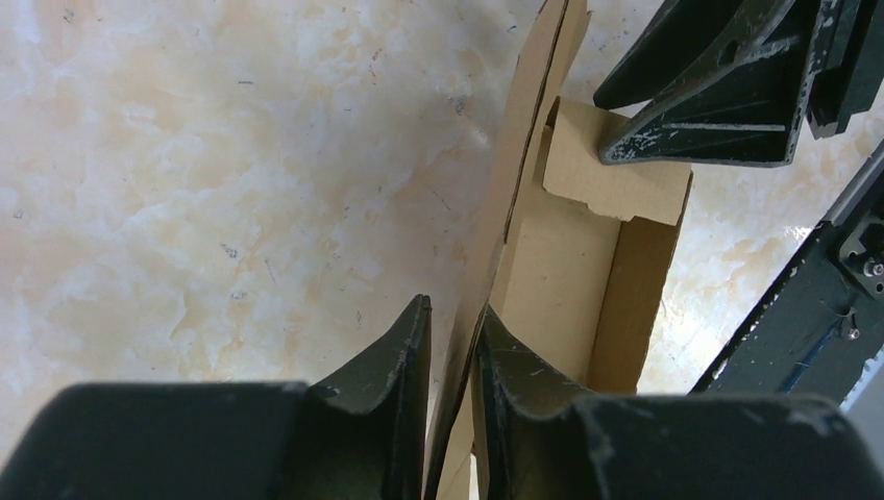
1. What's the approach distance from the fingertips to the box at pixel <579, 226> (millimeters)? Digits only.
118
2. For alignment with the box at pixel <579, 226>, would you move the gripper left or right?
right
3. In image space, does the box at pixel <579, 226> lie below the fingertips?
no
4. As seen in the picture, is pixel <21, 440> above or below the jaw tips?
below
